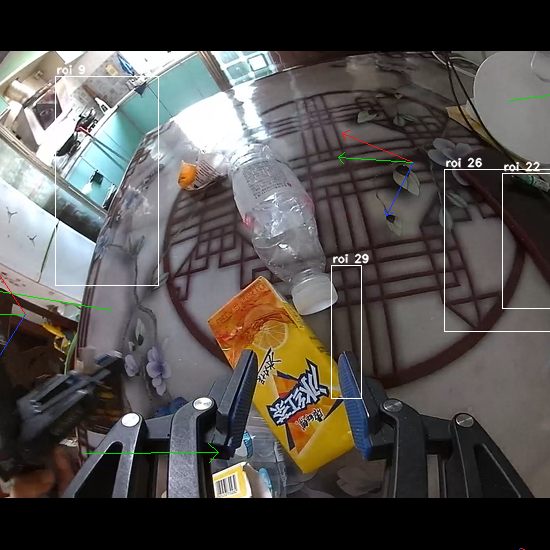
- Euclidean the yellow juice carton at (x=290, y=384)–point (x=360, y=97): 15.7 inches
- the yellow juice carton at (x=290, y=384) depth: 5.7 inches
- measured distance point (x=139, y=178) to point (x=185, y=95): 90.2 inches
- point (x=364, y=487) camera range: 4.9 inches
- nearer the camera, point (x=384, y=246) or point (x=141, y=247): point (x=384, y=246)
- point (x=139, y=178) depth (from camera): 17.3 inches
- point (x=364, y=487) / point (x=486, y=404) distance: 4.4 inches
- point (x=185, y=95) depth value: 75.6 inches
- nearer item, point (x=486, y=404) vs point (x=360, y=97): point (x=486, y=404)
